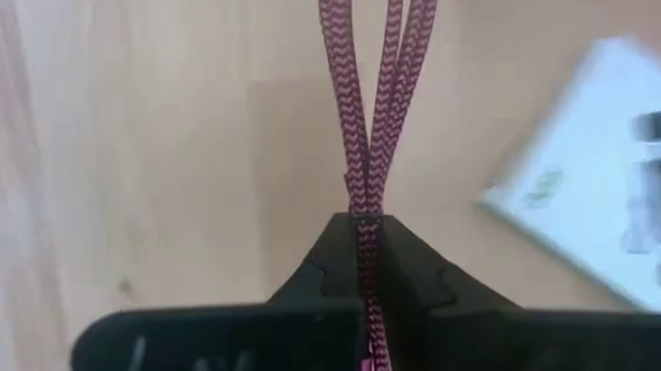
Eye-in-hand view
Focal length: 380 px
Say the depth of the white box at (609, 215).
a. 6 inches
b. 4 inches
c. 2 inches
a

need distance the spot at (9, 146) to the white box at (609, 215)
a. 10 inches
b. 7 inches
a

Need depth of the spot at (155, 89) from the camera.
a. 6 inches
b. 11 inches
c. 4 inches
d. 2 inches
a

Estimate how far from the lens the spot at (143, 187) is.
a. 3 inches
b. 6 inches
b

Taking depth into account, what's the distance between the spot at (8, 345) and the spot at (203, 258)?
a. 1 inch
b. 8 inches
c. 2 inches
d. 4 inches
d

